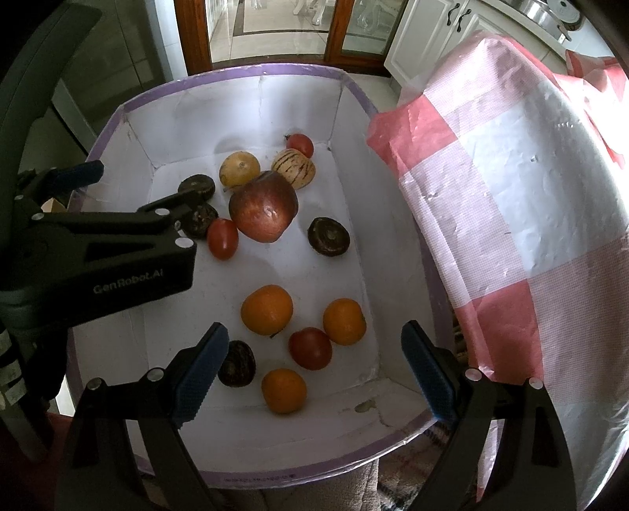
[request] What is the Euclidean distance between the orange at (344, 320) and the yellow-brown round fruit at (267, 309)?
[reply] About 64 millimetres, straight-line.
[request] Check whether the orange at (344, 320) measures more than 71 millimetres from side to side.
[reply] no
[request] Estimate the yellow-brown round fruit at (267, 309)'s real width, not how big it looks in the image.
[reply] About 45 millimetres, judging by the image.
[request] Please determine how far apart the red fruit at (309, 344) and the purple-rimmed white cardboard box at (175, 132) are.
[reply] The distance is about 268 millimetres.
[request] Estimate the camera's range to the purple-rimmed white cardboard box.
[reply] Estimated at 216 millimetres.
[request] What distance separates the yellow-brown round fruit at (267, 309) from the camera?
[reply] About 189 millimetres.
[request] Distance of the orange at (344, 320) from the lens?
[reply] Its depth is about 197 millimetres.
